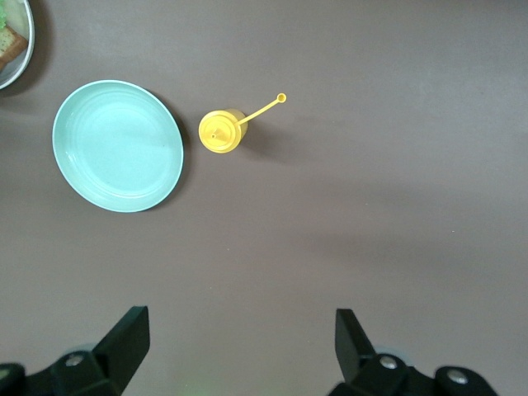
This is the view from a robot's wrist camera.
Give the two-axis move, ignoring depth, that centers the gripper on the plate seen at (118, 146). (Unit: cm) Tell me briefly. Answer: Move the gripper 21.7cm to the left and 10.3cm up.
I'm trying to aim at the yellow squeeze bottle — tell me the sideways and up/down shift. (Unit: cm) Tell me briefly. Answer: Move 3.4cm to the left and 11.5cm up.
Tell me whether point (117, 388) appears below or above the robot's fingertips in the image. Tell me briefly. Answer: In the image, point (117, 388) is below the robot's fingertips.
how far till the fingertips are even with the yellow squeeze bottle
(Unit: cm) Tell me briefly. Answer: About 19.9cm, forward only.
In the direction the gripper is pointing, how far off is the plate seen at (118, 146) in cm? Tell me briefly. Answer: Looks like 35.0cm.
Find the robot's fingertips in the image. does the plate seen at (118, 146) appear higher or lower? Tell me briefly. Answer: The plate seen at (118, 146) is higher in the image.
